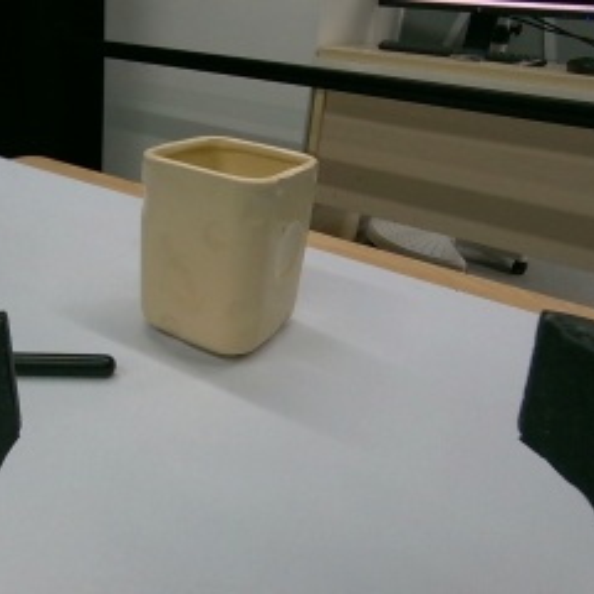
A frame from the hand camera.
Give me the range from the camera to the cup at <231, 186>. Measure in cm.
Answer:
The cup at <231, 186> sits about 26.2cm away.
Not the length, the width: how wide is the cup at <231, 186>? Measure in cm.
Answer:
My estimate is 9.4cm.
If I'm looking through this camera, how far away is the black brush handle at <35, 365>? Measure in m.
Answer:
Looks like 0.284m.
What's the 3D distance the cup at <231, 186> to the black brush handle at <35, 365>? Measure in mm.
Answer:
About 138mm apart.
